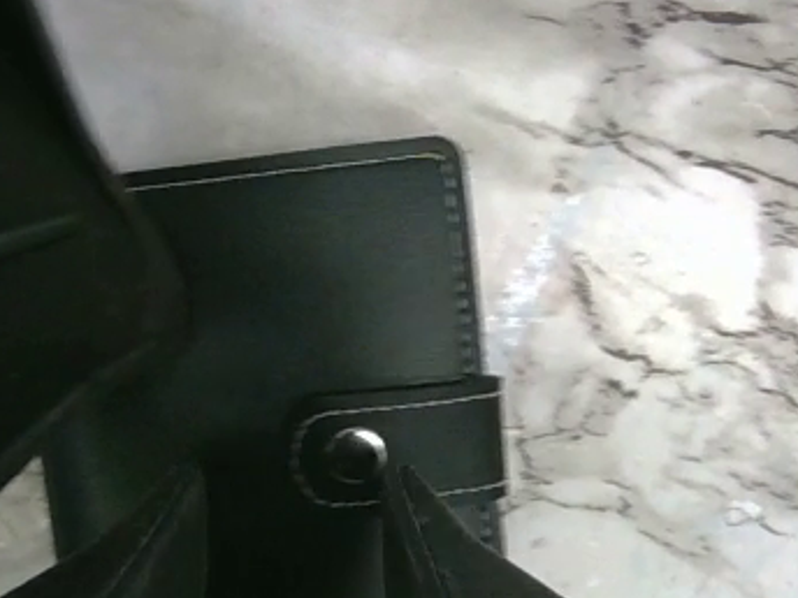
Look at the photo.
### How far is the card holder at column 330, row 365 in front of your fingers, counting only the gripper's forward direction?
2.0 centimeters.

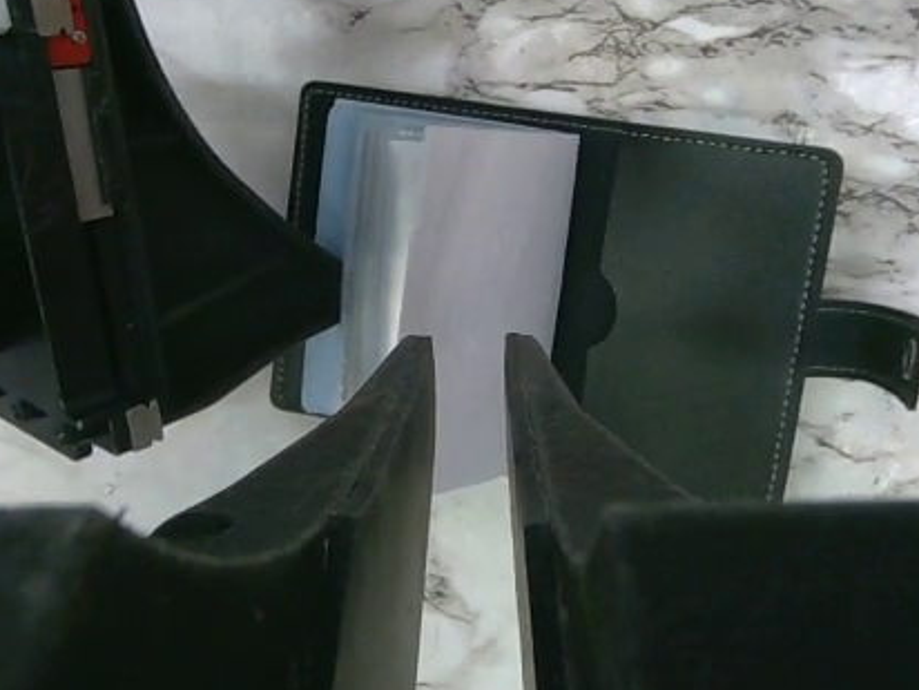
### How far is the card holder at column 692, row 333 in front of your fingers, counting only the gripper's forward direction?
5.3 centimeters.

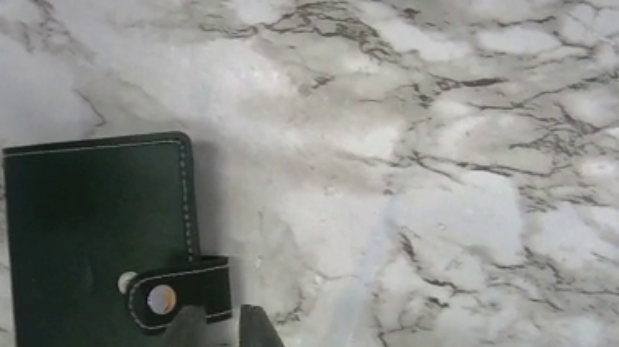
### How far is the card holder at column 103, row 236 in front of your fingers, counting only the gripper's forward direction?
6.6 centimeters.

